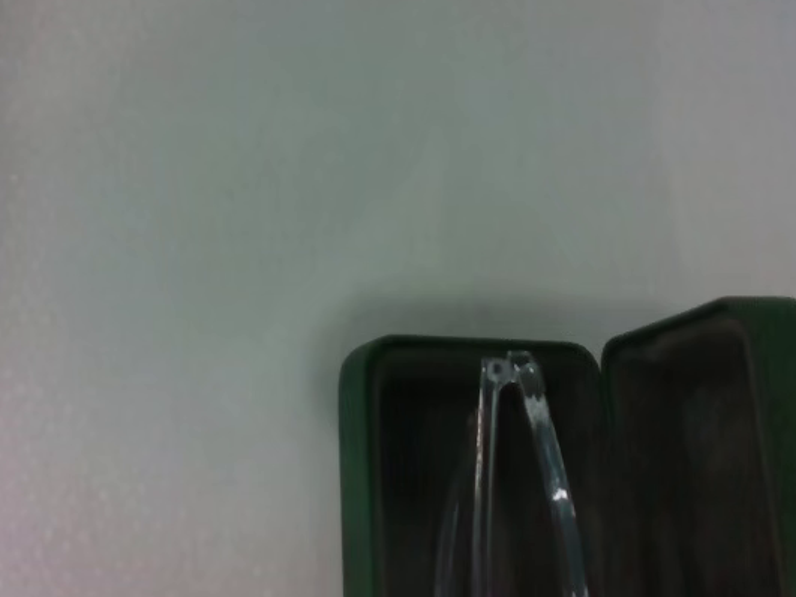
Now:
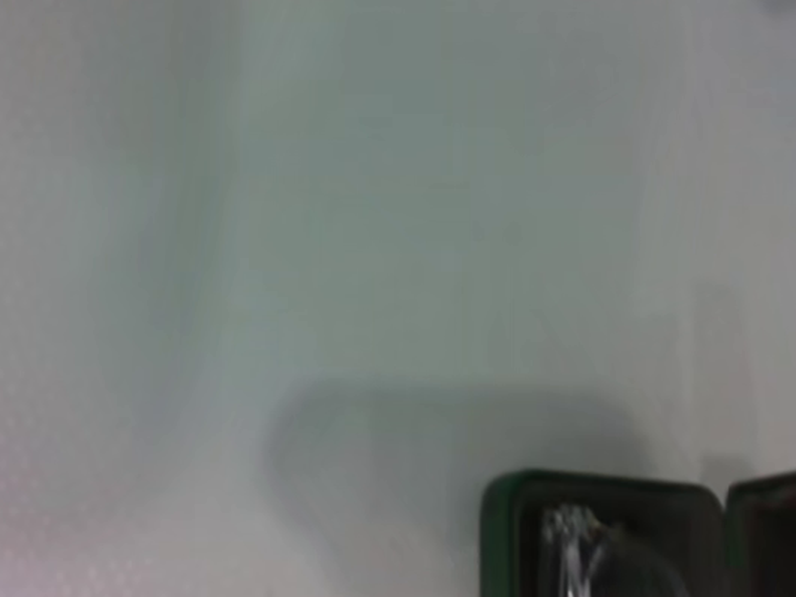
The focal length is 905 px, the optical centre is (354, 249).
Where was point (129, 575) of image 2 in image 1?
out of view
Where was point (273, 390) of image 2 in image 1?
[93, 296]
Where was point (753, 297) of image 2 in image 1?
[652, 159]
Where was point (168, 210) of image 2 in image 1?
out of view
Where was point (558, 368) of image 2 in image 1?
[427, 250]
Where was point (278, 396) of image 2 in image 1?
[99, 302]
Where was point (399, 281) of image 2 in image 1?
[239, 168]
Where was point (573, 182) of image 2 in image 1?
[442, 47]
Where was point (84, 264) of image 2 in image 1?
out of view
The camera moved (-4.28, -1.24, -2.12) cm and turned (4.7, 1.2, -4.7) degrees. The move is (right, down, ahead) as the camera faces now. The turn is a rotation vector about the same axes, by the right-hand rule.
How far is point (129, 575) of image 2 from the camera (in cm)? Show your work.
In image 1: out of view, so can't triangulate
Estimated depth ≈ 19.4 cm
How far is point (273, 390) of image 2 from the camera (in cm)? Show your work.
In image 1: (93, 296)
Lens distortion: small
Without the rotation = (93, 296) rotated by (-4.7, -1.2, 4.7) degrees = (64, 349)
Disparity in x = 64 − 273 = -209 px
Pixels from centre = 64 − 354 = -290 px
Depth = (focal length × move right − pixels from centre × move ahead) ÷ disparity = (905 × (-4.28) − (-290) × (-2.12)) ÷ (-209) = (-3873.4 − 614.8) ÷ (-209) = -4488.2 ÷ (-209) = 21.5 cm
